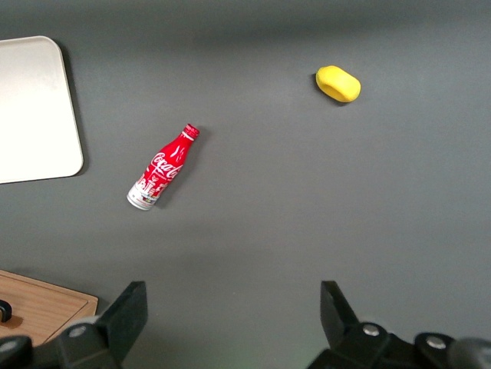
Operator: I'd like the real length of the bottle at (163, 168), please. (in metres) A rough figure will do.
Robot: 0.19 metres.
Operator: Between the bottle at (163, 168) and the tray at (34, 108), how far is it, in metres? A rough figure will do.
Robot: 0.30 metres.
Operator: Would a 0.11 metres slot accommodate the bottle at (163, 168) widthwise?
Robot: Yes.
